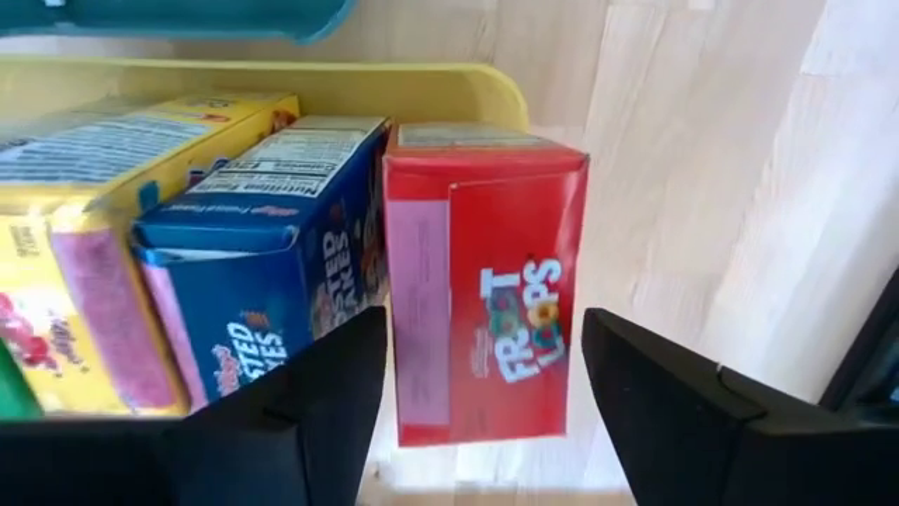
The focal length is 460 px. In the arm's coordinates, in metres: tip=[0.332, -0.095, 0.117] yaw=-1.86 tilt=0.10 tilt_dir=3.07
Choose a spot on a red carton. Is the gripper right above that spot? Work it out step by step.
Red carton: at (483, 281)
Going straight down, the gripper lands at: (491, 329)
Error right in the picture ≈ -0.002 m
Error up in the picture ≈ 0.014 m
Picture right, in the arm's axes = (cos(yaw), sin(yaw)) = (cos(-1.86), sin(-1.86)) = (-0.285, -0.958)
Picture up, in the arm's axes = (-sin(yaw), cos(yaw)) = (0.958, -0.285)
Move = error right · picture right + error up · picture up = -0.002 · (-0.285, -0.958) + 0.014 · (0.958, -0.285) = (0.014, -0.002) m
Target = tip + move = (0.332, -0.095) + (0.014, -0.002) = (0.346, -0.097) m
Distance to move = √(0.014² + (-0.002)²) = 0.014 m
Lined up (within 0.02 m)? 0.014 < 0.02, so yes
